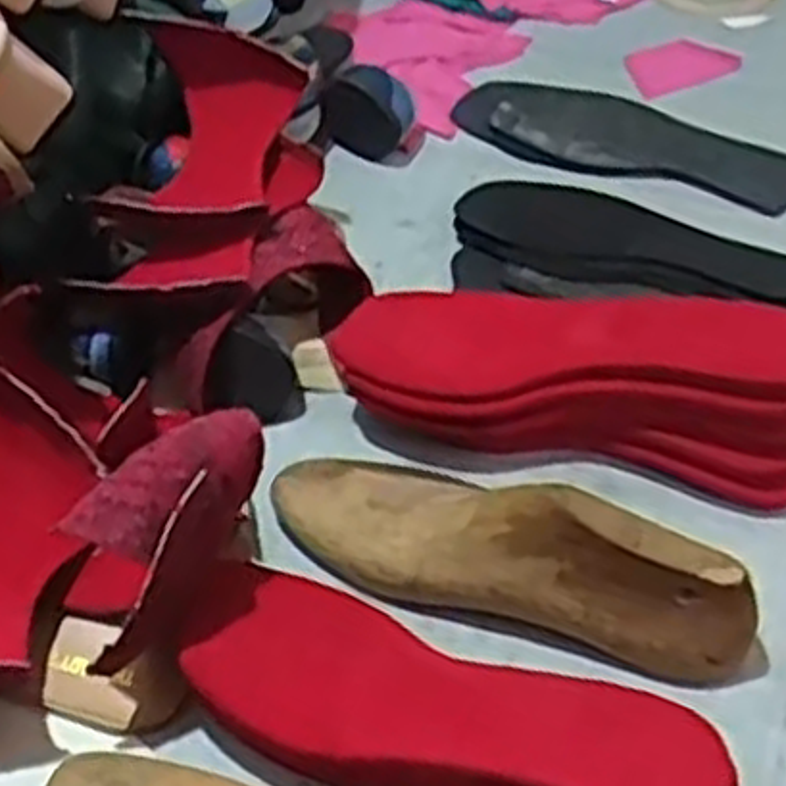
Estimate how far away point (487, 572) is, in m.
0.57
